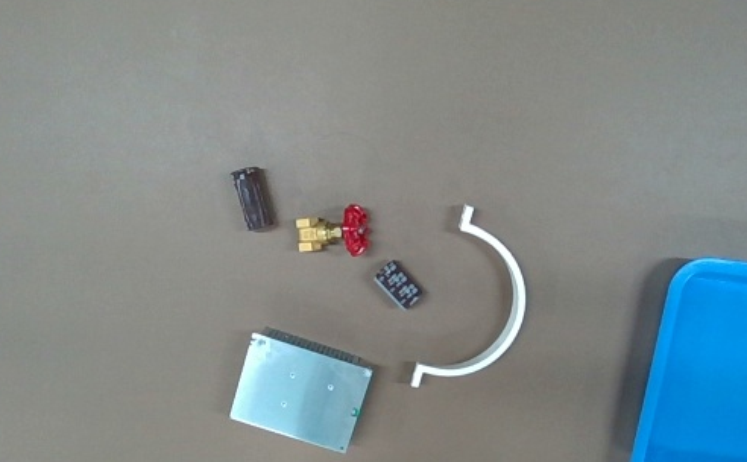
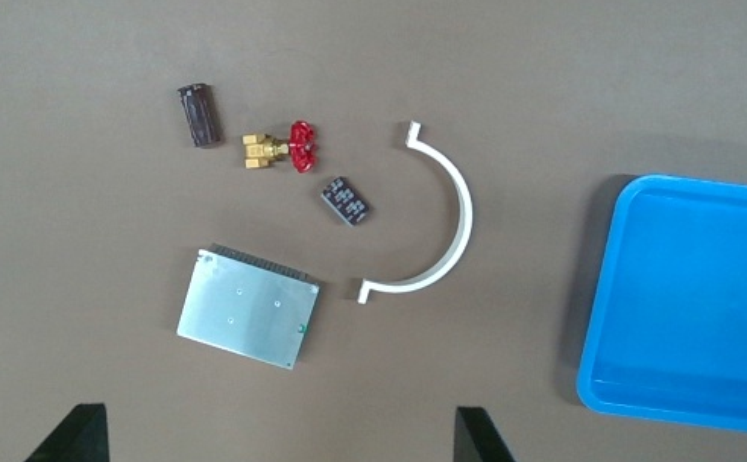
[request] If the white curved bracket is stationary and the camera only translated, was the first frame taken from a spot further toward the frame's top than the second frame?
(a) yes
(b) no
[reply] (a)
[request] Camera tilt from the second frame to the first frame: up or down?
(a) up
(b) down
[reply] (a)
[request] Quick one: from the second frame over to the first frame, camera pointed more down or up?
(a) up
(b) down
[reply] (a)
